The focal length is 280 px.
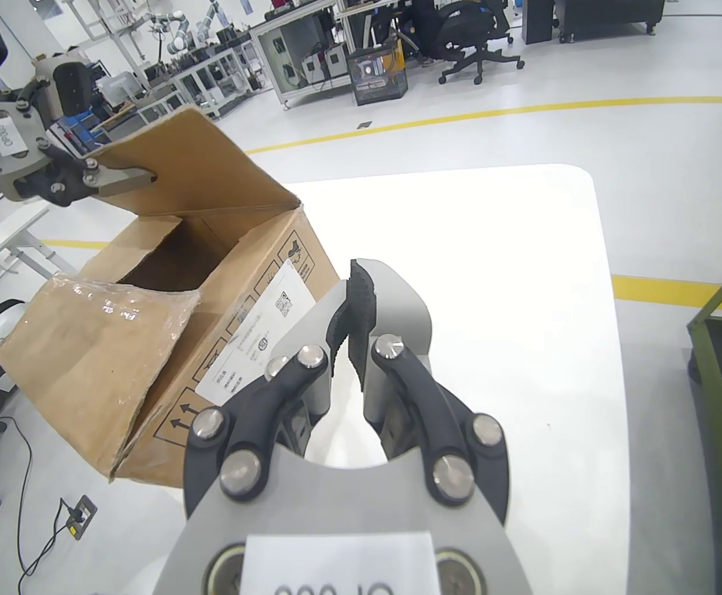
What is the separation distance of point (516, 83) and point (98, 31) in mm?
5912

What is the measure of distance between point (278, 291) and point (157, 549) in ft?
3.59

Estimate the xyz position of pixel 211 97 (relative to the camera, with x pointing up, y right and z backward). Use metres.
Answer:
(2.953, -2.233, -3.852)

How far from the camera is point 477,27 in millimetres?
2036

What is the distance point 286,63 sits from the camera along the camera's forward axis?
2.91 metres

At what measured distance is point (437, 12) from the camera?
2358mm

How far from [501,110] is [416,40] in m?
1.75

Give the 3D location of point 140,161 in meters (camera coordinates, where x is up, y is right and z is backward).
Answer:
(0.121, -0.199, -0.234)

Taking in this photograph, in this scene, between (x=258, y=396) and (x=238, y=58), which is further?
(x=238, y=58)

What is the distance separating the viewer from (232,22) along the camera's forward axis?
14.060ft

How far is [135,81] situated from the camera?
3911mm

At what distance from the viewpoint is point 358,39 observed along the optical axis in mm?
2510

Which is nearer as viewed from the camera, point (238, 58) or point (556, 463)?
point (556, 463)

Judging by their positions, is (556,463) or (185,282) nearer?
(556,463)

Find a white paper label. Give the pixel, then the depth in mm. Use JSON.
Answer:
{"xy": [258, 329], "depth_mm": 238}

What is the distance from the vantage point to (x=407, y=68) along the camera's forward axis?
2.86 m

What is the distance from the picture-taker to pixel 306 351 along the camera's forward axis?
0.09 m

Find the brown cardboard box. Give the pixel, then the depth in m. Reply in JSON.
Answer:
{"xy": [241, 288], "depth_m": 0.216}

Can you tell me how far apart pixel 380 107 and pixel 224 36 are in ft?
12.61
